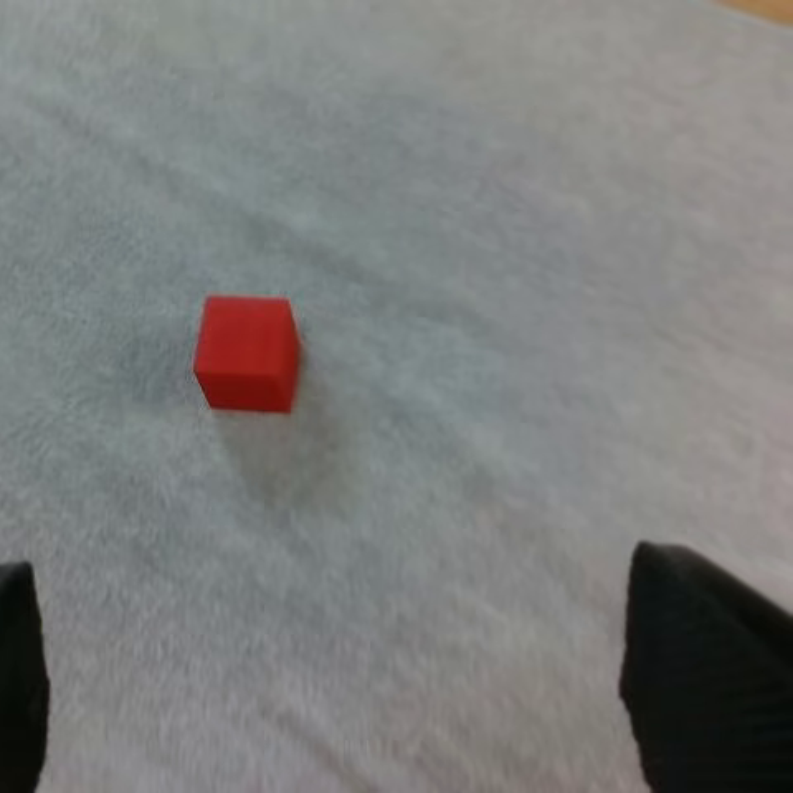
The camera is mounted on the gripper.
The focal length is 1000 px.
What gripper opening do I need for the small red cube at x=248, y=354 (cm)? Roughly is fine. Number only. 5
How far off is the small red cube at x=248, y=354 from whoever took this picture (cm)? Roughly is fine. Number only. 45
